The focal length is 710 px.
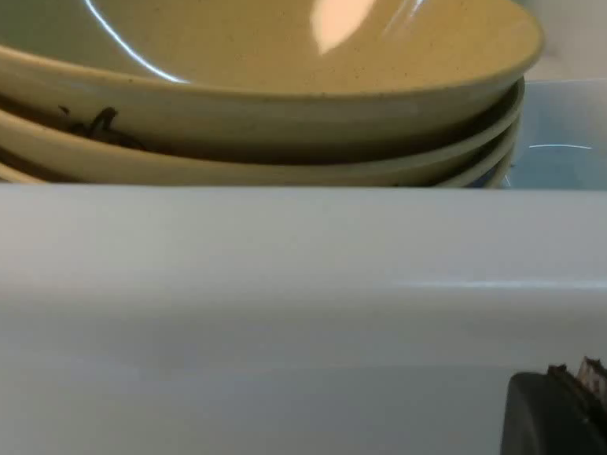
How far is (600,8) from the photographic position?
1.475 ft

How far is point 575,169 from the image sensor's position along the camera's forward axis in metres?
0.32

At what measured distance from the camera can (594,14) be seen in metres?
0.46

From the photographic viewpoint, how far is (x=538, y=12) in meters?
0.54

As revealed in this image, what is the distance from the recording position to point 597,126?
1.102 feet

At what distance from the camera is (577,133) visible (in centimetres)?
33.1

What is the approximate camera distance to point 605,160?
322 millimetres
